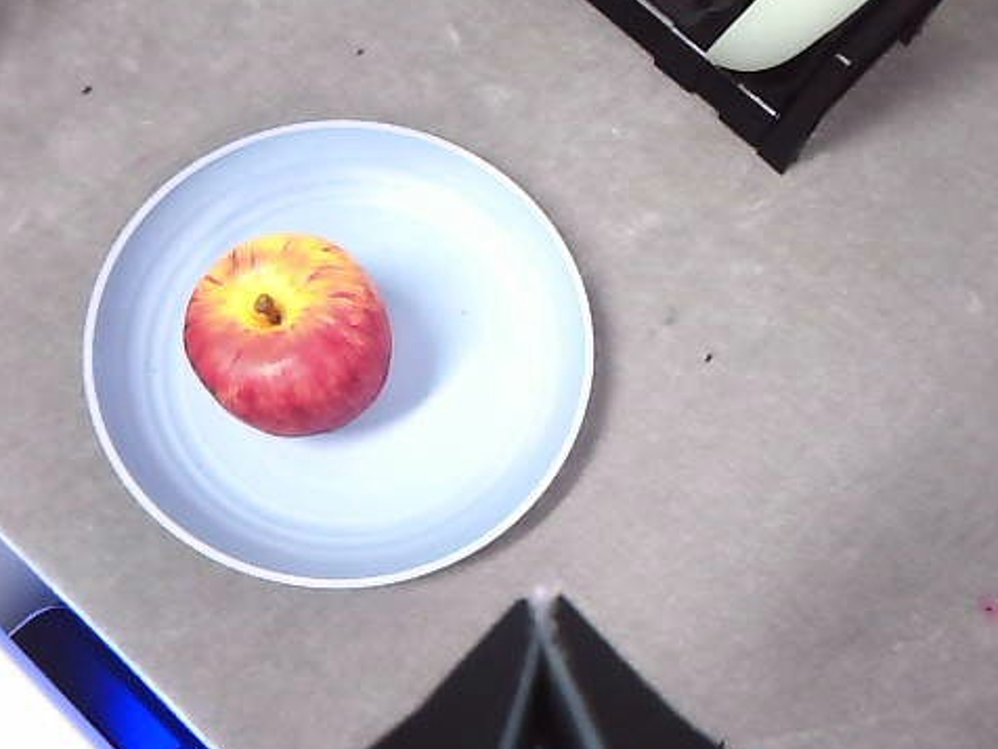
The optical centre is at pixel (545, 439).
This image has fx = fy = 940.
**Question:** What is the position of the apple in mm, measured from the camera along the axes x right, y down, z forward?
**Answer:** (-89, -38, 329)

